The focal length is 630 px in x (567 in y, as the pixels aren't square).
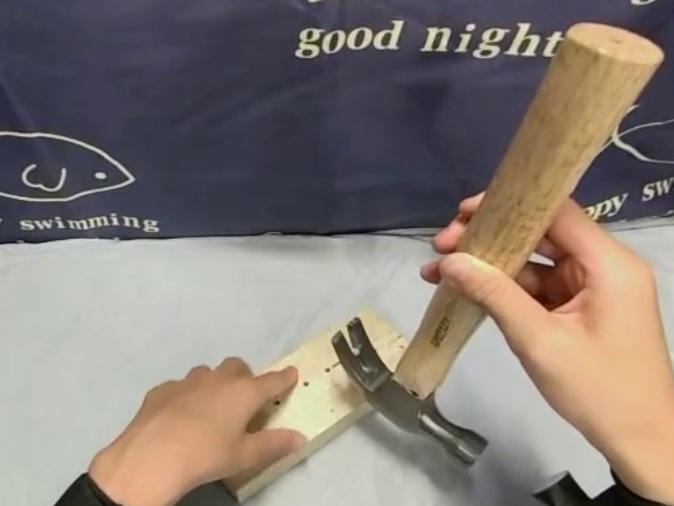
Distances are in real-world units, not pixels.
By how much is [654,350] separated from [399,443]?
28.5 cm

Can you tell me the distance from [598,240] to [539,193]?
0.042 m

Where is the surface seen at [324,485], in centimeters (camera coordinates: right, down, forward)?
(-1.1, 20.8, 50.8)

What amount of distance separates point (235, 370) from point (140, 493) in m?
0.149

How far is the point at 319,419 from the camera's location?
507mm

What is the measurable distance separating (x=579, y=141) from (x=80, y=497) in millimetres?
325

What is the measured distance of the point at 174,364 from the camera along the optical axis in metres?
0.573

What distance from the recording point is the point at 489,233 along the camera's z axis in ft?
1.022

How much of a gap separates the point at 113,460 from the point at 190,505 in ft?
0.496

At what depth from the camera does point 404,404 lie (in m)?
0.450

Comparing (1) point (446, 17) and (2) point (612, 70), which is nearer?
(2) point (612, 70)

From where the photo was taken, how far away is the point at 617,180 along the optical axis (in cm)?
64.8

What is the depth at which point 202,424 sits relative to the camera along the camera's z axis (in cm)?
39.2

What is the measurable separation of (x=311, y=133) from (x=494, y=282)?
256 millimetres

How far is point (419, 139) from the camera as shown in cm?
52.0

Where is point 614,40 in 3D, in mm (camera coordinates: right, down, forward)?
(99, -85, 240)

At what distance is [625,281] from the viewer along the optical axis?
11.64 inches

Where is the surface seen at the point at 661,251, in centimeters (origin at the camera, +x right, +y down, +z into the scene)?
(33.5, -0.1, 69.8)

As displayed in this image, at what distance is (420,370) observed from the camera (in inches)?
16.38
